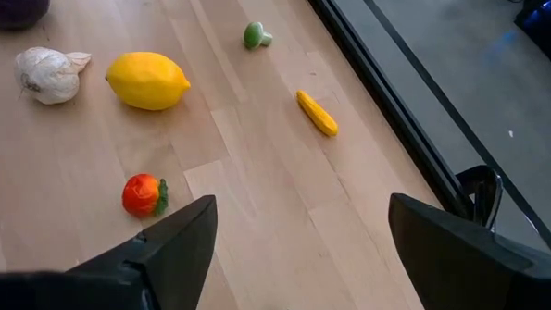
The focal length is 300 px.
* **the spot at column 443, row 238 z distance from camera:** 76mm
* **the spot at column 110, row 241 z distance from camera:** 238mm
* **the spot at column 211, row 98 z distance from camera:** 318mm
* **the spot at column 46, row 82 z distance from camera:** 245mm
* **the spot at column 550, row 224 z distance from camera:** 1528mm
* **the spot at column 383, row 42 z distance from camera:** 1860mm
